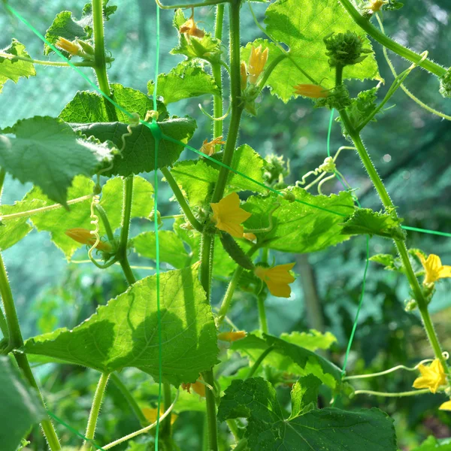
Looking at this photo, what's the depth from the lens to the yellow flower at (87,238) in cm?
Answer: 75.4 cm
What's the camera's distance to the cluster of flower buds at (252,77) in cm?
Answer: 74.8 cm
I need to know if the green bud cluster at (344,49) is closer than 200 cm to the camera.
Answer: yes
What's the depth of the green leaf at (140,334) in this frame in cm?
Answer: 68.5 cm
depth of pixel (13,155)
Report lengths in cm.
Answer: 59.0 cm
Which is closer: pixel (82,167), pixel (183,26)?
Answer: pixel (82,167)
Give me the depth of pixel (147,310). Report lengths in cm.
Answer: 68.0 cm
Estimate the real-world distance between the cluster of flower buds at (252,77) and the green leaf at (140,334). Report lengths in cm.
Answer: 22.0 cm
